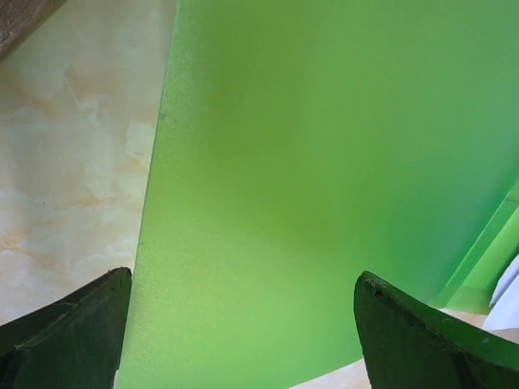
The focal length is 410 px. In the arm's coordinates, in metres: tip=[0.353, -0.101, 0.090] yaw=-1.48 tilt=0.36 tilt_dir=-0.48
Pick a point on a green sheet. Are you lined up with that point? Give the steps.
Green sheet: pixel (360, 114)
Where the gripper would land: (211, 191)
Offset right in the picture ≈ 0.060 m
Offset up in the picture ≈ 0.044 m
Picture right, in the arm's axes = (cos(yaw), sin(yaw)) = (cos(-1.48), sin(-1.48)) = (0.091, -0.996)
Picture up, in the arm's axes = (-sin(yaw), cos(yaw)) = (0.996, 0.091)
Move = offset right × picture right + offset up × picture up = 0.060 × (0.091, -0.996) + 0.044 × (0.996, 0.091) = (0.049, -0.056) m
Target = tip + move = (0.353, -0.101) + (0.049, -0.056) = (0.402, -0.157) m
Length of the move = √(0.049² + (-0.056)²) = 0.074 m
Lined up (within 0.02 m)? 0.074 ≥ 0.02, so no
